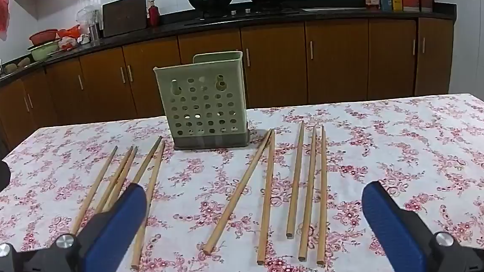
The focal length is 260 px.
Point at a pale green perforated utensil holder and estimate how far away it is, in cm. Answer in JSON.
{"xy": [203, 94], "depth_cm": 37.6}
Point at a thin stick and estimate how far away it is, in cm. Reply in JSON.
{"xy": [208, 249], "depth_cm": 22.8}
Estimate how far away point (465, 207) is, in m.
0.22
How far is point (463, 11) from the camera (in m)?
1.25
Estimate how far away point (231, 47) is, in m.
1.47
